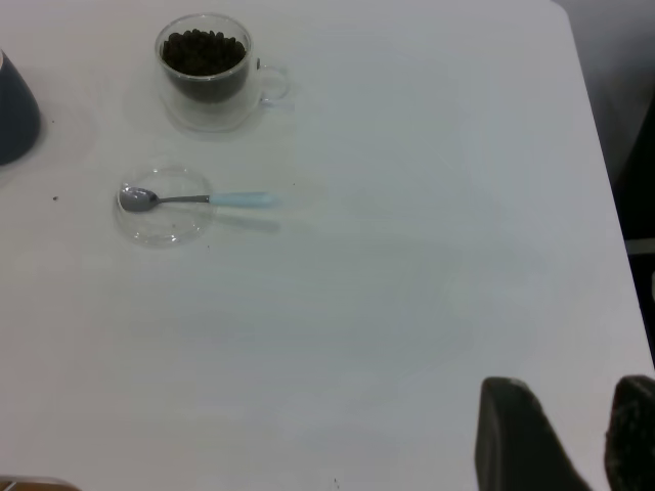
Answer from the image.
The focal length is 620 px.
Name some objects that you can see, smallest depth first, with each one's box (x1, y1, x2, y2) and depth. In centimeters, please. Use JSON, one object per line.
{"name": "clear glass saucer", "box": [115, 166, 214, 247], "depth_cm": 55.4}
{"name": "spoon with blue handle", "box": [119, 187, 275, 213], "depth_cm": 55.6}
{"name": "glass cup", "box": [155, 13, 290, 131], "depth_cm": 59.1}

